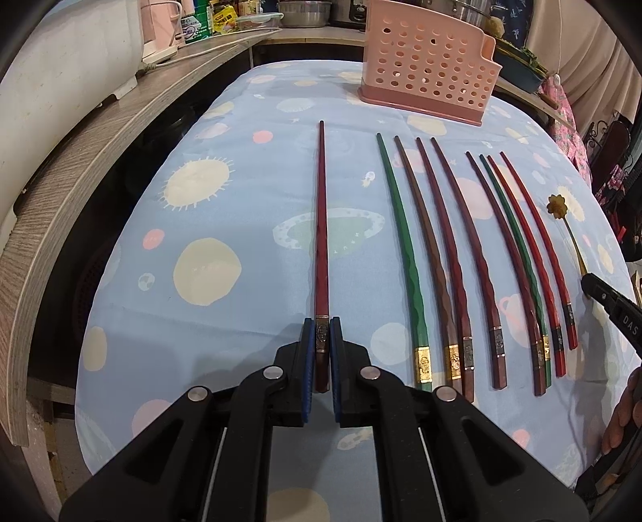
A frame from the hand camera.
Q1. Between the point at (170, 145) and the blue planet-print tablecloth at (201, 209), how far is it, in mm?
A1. Roughly 348 millimeters.

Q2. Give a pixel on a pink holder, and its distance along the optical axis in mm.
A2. (425, 72), 214 millimeters

